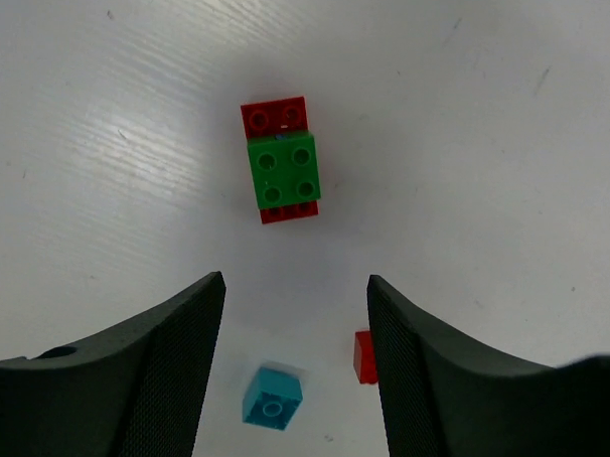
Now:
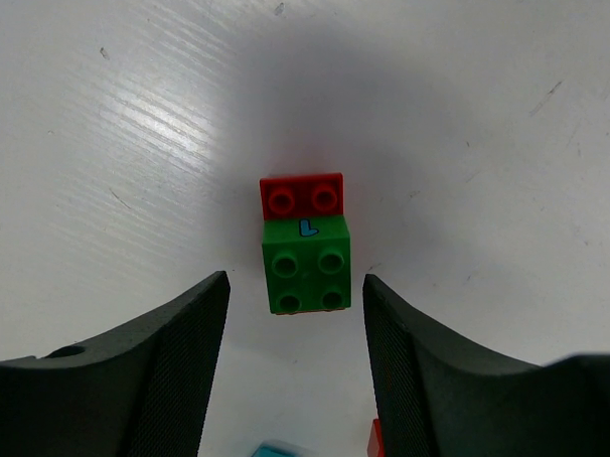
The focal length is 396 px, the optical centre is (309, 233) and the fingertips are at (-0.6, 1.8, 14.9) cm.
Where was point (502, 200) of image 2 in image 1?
[431, 118]
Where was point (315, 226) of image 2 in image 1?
[287, 135]
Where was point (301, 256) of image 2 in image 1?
[278, 152]
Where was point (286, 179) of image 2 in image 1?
[260, 104]
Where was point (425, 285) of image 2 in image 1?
[382, 195]
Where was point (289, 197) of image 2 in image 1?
[264, 116]
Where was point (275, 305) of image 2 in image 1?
[261, 198]
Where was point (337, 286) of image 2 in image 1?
[308, 177]
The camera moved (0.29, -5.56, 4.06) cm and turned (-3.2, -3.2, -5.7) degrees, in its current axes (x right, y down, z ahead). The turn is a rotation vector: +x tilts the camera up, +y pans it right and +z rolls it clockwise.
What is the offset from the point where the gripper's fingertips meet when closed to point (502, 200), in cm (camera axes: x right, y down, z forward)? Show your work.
In image 1: (431, 118)
Lens distortion: small
With the camera's turn undone = (431, 118) rotated by (3.2, 3.2, 5.7) degrees = (470, 105)
Shift in y = 105 - 200 = -95 px
Pixels from centre = 105 - 233 = -128 px
Depth = (focal length · move down - pixels from centre · move ahead) / shift = (396 · (-5.56) - (-128) · 4.06) / (-95) = (-2201.76 - (-519.68)) / (-95) = -1682.08 / (-95) = 17.7 cm
Right of the camera = (x - centre x) · depth / focal length = (502 - 309) · 17.7 / 396 = 8.6 cm
Down from the camera = (y - centre y) · depth / focal length = (200 - 233) · 17.7 / 396 = -1.5 cm
From the fingertips = (right, down, depth) - fingertips = (8.6, -1.5, 17.7) - (-0.6, 1.8, 14.9) = (9.2, -3.3, 2.8) cm
If I closed now, would that point be between the fingertips? no
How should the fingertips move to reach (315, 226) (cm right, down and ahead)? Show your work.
In image 1: (287, 135)
Lens distortion: small
With the camera's turn undone = (287, 135) rotated by (3.2, 3.2, 5.7) degrees = (320, 111)
Shift in y = 111 - 226 = -115 px
Pixels from centre = 111 - 233 = -122 px
Depth = (focal length · move down - pixels from centre · move ahead) / shift = (396 · (-5.56) - (-122) · 4.06) / (-115) = (-2201.76 - (-495.32)) / (-115) = -1706.44 / (-115) = 14.8 cm
Right of the camera = (x - centre x) · depth / focal length = (315 - 309) · 14.8 / 396 = 0.2 cm
Down from the camera = (y - centre y) · depth / focal length = (226 - 233) · 14.8 / 396 = -0.3 cm
From the fingertips = (right, down, depth) - fingertips = (0.2, -0.3, 14.8) - (-0.6, 1.8, 14.9) = (0.8, -2.1, -0.1) cm
If I closed now, would that point be between the fingertips? maybe
